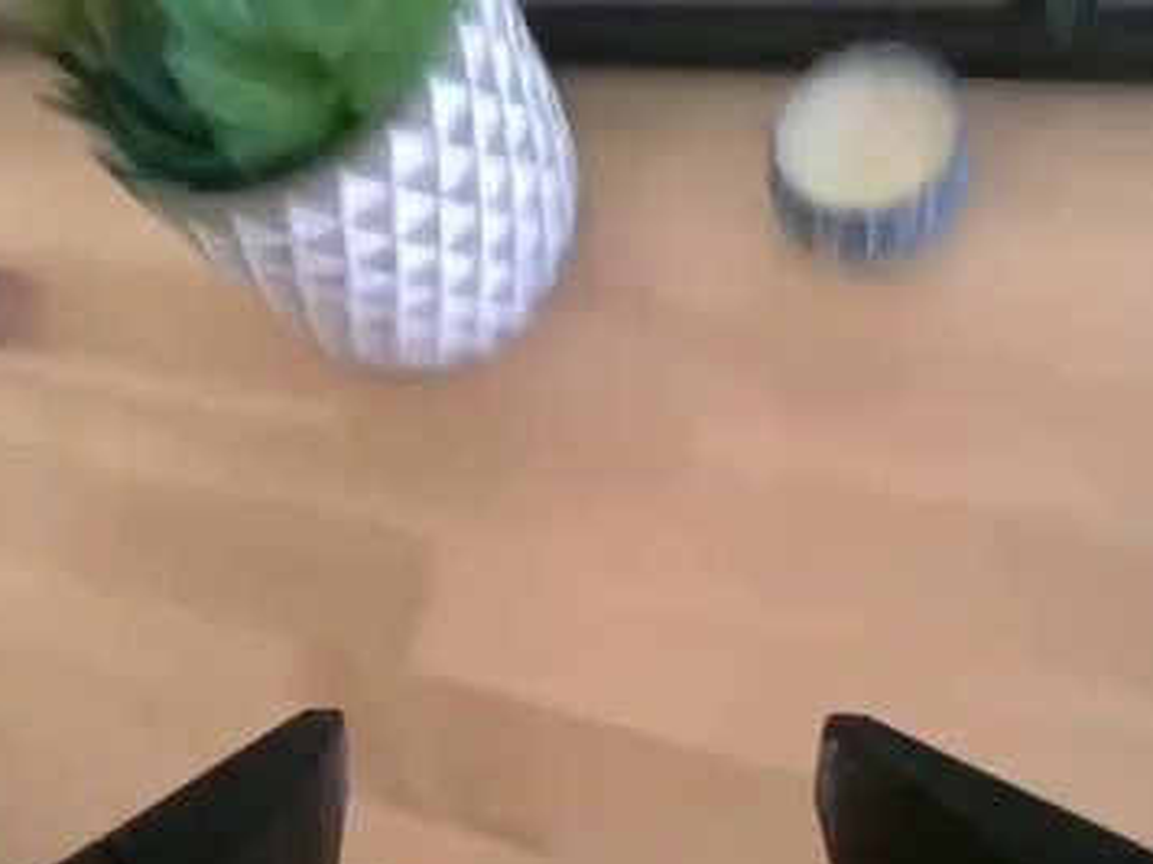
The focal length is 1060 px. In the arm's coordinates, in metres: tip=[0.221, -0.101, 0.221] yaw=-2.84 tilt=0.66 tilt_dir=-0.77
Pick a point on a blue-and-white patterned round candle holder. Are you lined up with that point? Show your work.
Blue-and-white patterned round candle holder: at (865, 151)
Spot straight below the gripper: (795, 788)
Error right in the picture ≈ 0.036 m
Error up in the picture ≈ 0.198 m
Picture right, in the arm's axes = (cos(yaw), sin(yaw)) = (cos(-2.84), sin(-2.84)) = (-0.955, -0.297)
Picture up, in the arm's axes = (-sin(yaw), cos(yaw)) = (0.297, -0.955)
Move = error right * picture right + error up * picture up = 0.036 * (-0.955, -0.297) + 0.198 * (0.297, -0.955) = (0.024, -0.200) m
Target = tip + move = (0.221, -0.101) + (0.024, -0.200) = (0.245, -0.301) m
Length of the move = sqrt(0.024^2 + (-0.200)^2) = 0.201 m
Lined up (within 0.02 m)? 0.201 >= 0.02, so no
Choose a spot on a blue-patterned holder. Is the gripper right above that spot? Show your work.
Blue-patterned holder: at (849, 232)
Spot straight below the gripper: (795, 788)
Error right in the picture ≈ 0.029 m
Error up in the picture ≈ 0.174 m
Picture right, in the arm's axes = (cos(yaw), sin(yaw)) = (cos(-2.84), sin(-2.84)) = (-0.955, -0.297)
Picture up, in the arm's axes = (-sin(yaw), cos(yaw)) = (0.297, -0.955)
Move = error right * picture right + error up * picture up = 0.029 * (-0.955, -0.297) + 0.174 * (0.297, -0.955) = (0.024, -0.175) m
Target = tip + move = (0.221, -0.101) + (0.024, -0.175) = (0.245, -0.276) m
Length of the move = sqrt(0.024^2 + (-0.175)^2) = 0.177 m
Lined up (within 0.02 m)? 0.177 >= 0.02, so no
